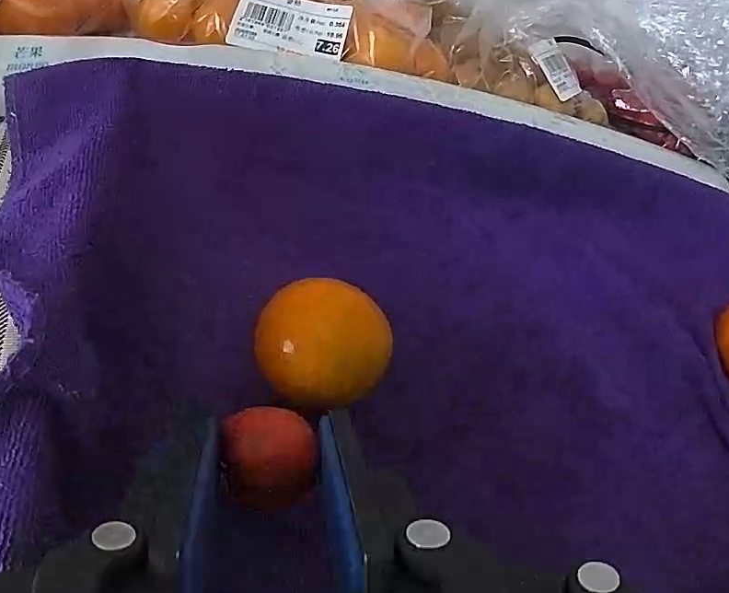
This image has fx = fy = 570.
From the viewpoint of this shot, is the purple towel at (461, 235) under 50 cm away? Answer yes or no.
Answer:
Yes
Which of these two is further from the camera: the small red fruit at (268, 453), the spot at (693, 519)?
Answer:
The spot at (693, 519) lies farther out.
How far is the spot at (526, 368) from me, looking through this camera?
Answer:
It's roughly 18.5 cm from the lens.
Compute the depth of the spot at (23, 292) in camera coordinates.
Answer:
10.0 cm or so.
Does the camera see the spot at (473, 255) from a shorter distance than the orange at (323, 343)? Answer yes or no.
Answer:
No
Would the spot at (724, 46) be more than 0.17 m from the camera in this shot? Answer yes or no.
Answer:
Yes
